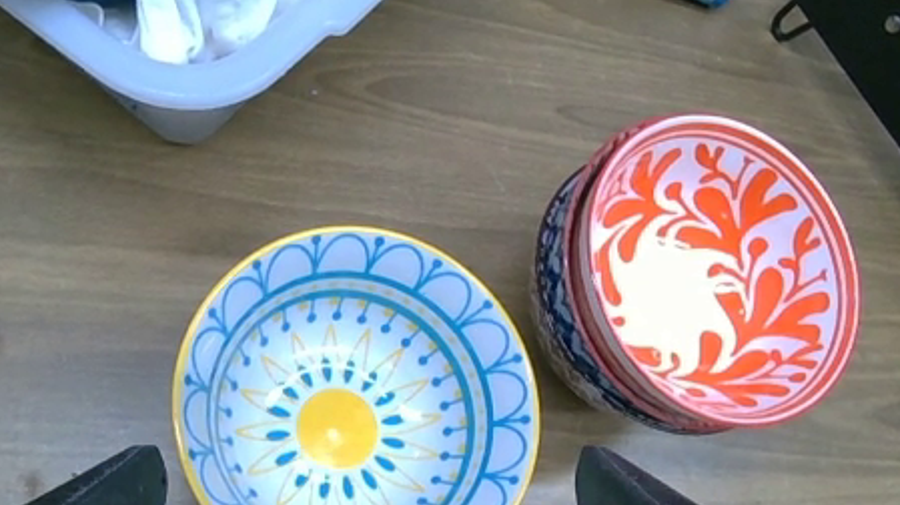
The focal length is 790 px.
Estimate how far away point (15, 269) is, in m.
0.304
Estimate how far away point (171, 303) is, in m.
0.315
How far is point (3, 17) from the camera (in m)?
0.328
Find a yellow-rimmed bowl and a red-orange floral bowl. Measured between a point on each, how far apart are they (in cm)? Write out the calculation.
Yellow-rimmed bowl: at (353, 409), depth ~ 29.8 cm
Red-orange floral bowl: at (718, 267), depth ~ 32.2 cm
Gap in the image plane ~ 15.9 cm
Depth gap = 32.2 - 29.8 = 2.4 cm
Total distance = sqrt(gap in the image plane**2 + depth gap**2) = sqrt(15.9**2 + 2.4**2) = 16.1 cm
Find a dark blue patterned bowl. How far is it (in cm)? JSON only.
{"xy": [564, 307], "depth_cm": 27.5}
